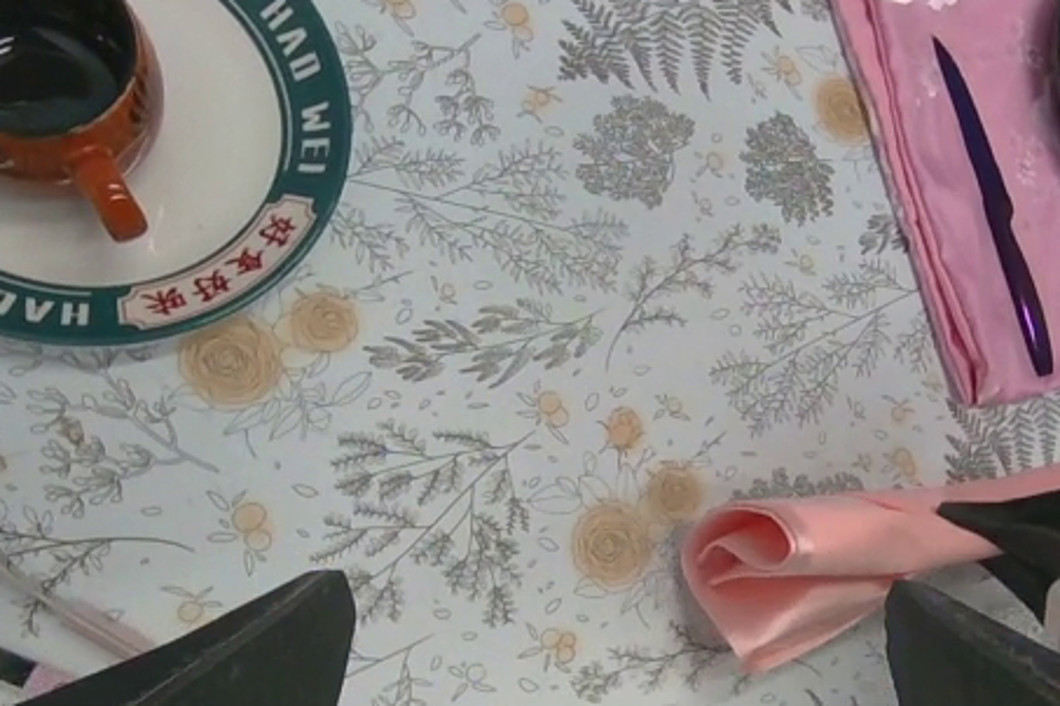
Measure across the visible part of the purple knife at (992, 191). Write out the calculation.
True size: about 20.3 cm
Endpoints: (951, 55), (1049, 375)
Apparent size = sqrt((1049 - 951)^2 + (375 - 55)^2) = 335 px
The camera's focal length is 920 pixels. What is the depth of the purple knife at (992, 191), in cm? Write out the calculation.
Depth = focal length * true size / apparent size = 920 * 20.3 / 335 = 55.7 cm
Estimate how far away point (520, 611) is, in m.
0.41
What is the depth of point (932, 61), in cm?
54.1
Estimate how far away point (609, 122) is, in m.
0.46
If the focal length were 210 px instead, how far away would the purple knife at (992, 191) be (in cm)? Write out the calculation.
Depth = focal length * true size / apparent size = 210 * 20.3 / 335 = 12.7 cm
